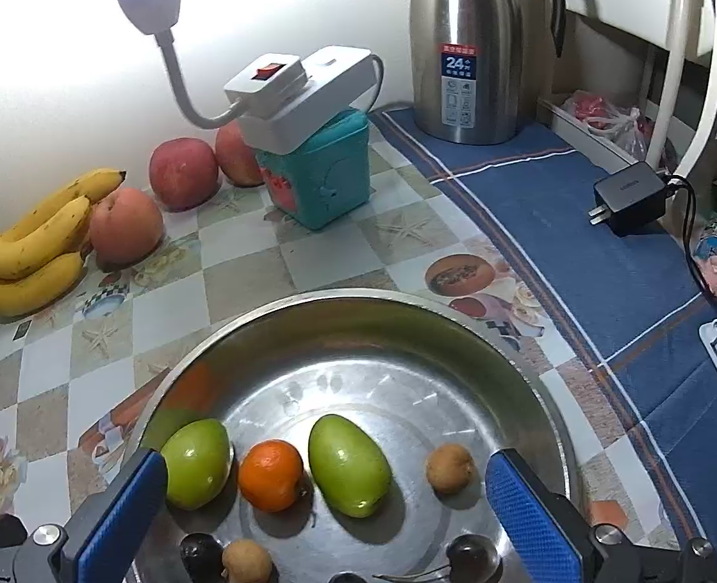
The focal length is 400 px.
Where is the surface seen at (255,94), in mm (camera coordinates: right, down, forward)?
(-60, -124, 217)

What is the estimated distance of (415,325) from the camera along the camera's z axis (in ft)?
0.747

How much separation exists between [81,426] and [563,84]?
72.0 cm

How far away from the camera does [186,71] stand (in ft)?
1.175

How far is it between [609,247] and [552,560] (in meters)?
0.306

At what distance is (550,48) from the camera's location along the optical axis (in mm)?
435

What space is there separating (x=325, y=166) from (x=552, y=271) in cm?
19.0

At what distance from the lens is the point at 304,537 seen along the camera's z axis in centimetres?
17.2

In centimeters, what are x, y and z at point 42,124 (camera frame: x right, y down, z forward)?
(-35.2, -21.0, 31.4)

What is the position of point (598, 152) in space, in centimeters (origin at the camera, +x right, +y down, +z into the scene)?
(31.2, -18.8, 41.9)

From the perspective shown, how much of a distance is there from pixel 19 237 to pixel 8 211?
0.362 feet

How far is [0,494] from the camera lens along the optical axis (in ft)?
0.587

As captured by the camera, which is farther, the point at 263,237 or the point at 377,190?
the point at 377,190

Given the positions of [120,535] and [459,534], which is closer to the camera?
[120,535]

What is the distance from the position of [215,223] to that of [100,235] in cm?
11.0

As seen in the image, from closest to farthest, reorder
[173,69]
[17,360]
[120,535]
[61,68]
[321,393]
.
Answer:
[120,535] < [173,69] < [321,393] < [17,360] < [61,68]

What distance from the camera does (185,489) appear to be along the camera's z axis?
0.541 ft

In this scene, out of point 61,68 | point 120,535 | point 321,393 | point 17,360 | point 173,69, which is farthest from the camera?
point 61,68

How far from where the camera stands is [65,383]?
9.61 inches

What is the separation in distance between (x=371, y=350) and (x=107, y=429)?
0.189 m

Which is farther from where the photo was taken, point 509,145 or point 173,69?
point 509,145

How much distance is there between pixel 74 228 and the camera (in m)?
0.302

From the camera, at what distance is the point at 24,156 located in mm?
322
